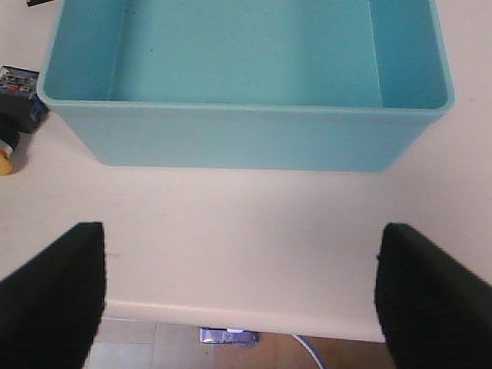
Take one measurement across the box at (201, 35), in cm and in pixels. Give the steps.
Real size: about 23.2 cm
Opposite edges: (54, 35), (439, 35)
Apparent size = 439 - 54 = 385 px
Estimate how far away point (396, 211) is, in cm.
36.7
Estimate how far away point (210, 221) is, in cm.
36.0
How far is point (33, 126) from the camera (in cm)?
38.2
